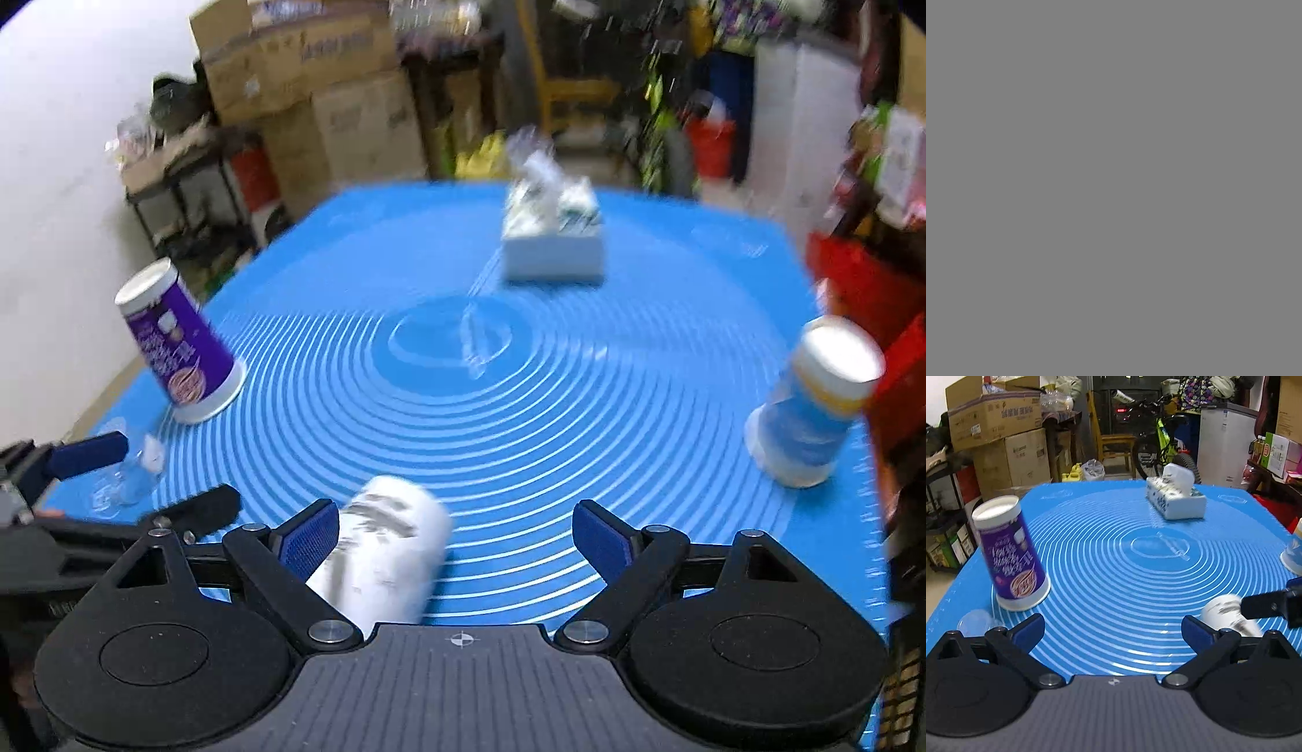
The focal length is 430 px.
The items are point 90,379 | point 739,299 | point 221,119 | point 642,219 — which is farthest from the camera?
point 90,379

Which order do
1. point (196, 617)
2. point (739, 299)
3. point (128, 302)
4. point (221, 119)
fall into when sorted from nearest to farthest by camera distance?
point (196, 617), point (128, 302), point (739, 299), point (221, 119)

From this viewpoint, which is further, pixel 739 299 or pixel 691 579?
pixel 739 299

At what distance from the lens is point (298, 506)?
0.26m

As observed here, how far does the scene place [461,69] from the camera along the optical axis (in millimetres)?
1255

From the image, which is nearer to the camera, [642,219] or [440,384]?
[440,384]

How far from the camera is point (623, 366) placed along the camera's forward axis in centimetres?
29.4

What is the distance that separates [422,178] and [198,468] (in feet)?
3.97

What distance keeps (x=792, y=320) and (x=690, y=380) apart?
15.0 centimetres

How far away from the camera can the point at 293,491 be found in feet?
0.87

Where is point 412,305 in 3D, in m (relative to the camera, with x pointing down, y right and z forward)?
(-0.092, -0.043, 0.381)

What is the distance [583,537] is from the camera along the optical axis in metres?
0.12

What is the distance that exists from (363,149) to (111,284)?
88.5cm

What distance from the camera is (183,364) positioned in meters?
0.29

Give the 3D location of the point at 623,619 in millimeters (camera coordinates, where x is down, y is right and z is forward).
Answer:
(34, 26, 60)

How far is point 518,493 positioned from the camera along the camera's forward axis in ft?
0.79

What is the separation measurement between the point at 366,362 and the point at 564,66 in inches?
114.53

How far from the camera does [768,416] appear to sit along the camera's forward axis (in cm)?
21.3

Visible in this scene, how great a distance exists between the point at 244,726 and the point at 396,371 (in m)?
0.30

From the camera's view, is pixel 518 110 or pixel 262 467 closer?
pixel 262 467

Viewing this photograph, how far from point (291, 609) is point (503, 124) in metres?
2.11

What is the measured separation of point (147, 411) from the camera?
13.64 inches

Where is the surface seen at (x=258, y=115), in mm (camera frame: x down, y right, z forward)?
(-683, -472, 762)
